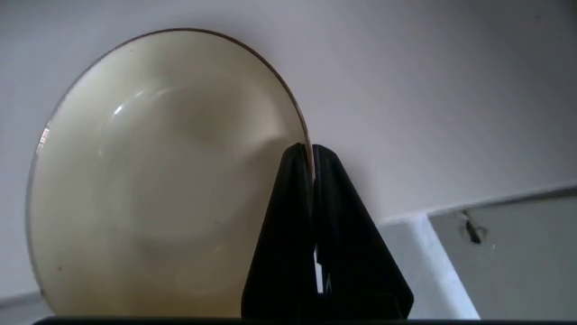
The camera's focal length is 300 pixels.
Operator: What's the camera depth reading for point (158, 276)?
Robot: 15.3 centimeters
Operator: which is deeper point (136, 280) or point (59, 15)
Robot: Point (59, 15)
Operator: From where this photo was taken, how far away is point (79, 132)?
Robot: 15.4 centimeters
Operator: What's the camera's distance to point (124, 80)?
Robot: 15.2 centimeters
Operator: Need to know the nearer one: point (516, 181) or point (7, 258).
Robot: Point (516, 181)
